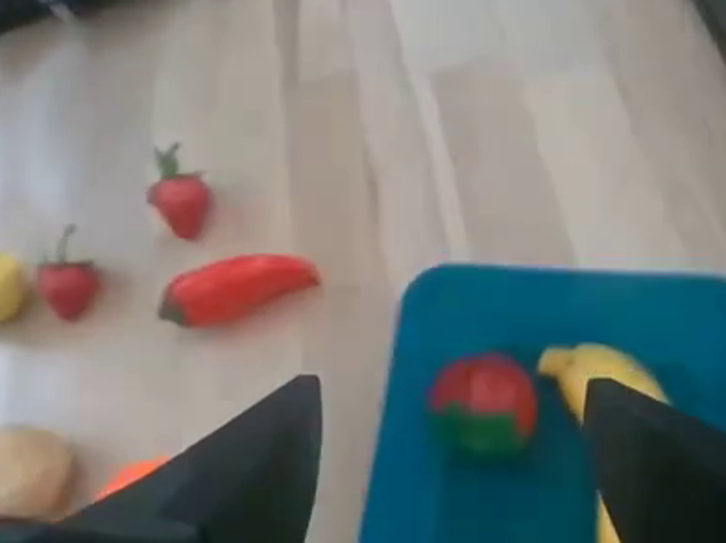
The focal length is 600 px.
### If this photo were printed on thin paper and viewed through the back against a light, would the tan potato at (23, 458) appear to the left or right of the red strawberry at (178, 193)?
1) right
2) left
1

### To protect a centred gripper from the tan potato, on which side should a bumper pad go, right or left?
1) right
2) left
2

